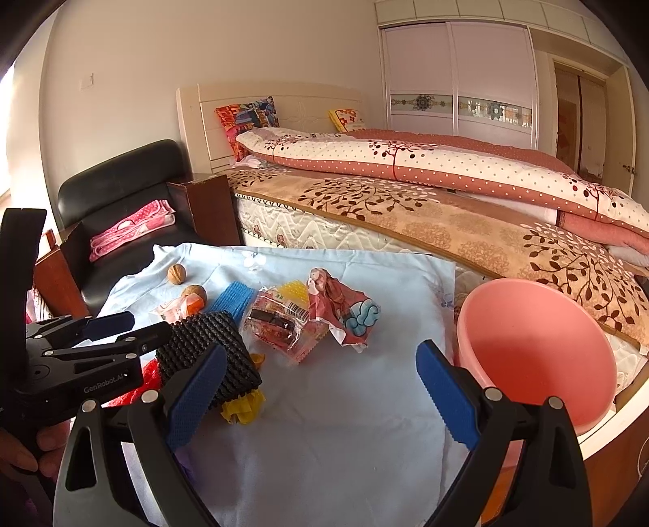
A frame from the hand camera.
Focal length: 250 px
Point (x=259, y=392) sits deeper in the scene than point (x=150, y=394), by 0.116 meters.
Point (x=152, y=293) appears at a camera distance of 0.341 meters.
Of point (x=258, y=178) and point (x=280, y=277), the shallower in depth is point (x=280, y=277).
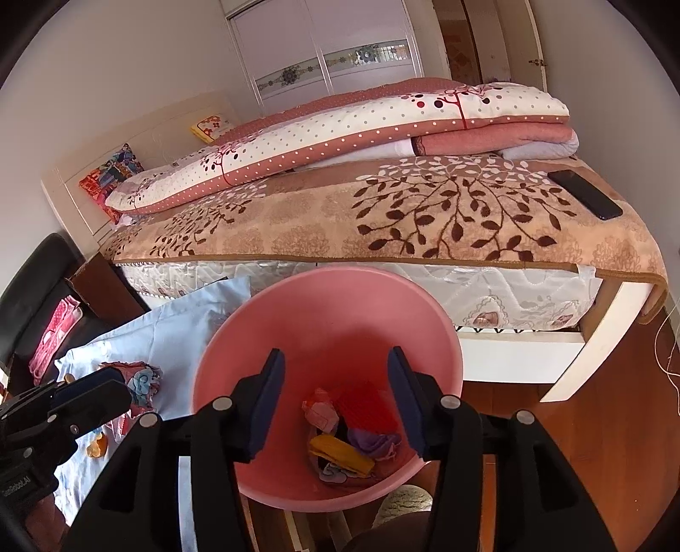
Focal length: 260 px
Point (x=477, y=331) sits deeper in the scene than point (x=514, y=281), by 0.108 meters.
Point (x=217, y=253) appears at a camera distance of 0.486 meters.
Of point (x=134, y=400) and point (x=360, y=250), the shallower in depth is point (x=134, y=400).
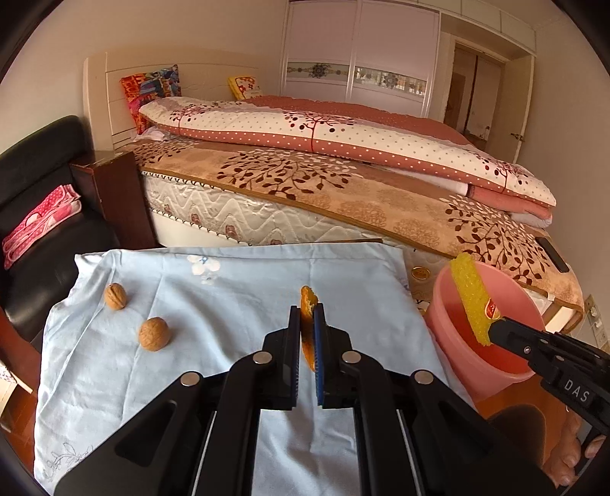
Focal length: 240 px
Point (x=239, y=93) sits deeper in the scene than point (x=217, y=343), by 1.346 meters.
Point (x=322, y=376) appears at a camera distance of 0.073 meters.
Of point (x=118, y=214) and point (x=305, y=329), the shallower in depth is point (x=305, y=329).
